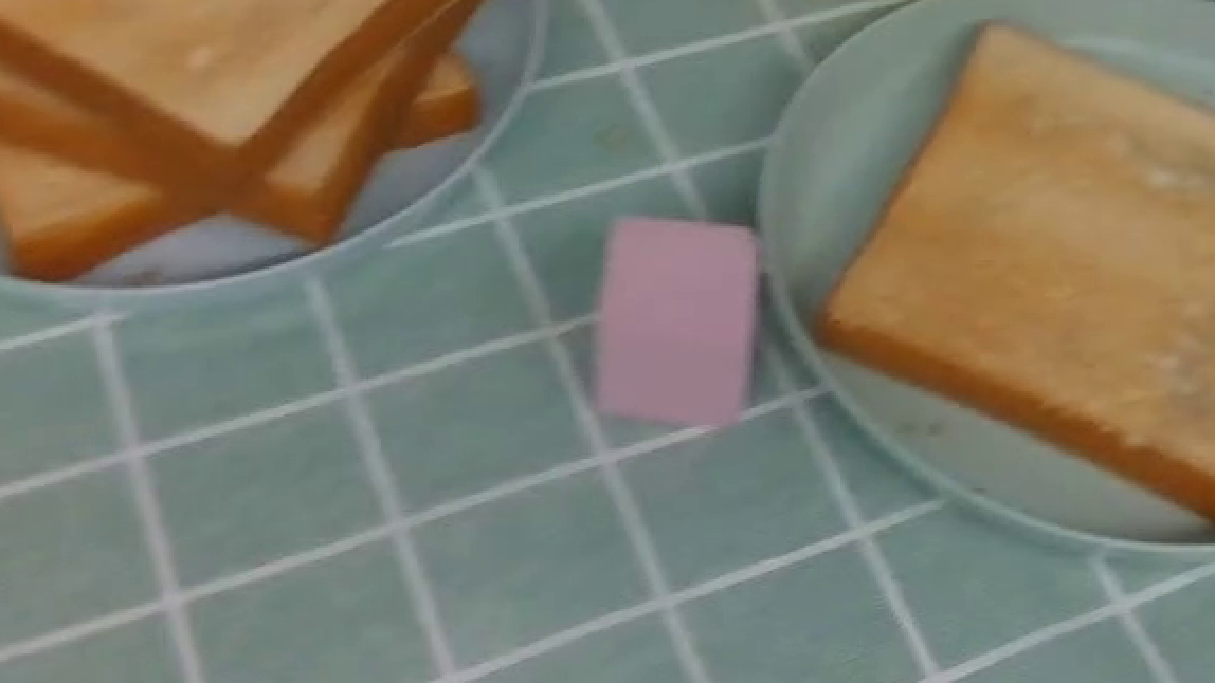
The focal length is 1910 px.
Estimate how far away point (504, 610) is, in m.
0.44
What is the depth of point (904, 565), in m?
0.46
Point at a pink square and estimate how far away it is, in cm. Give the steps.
Position in the image: (680, 267)
Edges: (666, 420), (686, 223)
Span in pixels = √((686 - 666)² + (420 - 223)²) = 198 px
True span ≈ 5.0 cm
Depth = focal length · true span / span in pixels = 1910 · 5.0 / 198 = 48.2 cm
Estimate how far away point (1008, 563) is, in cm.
46.1
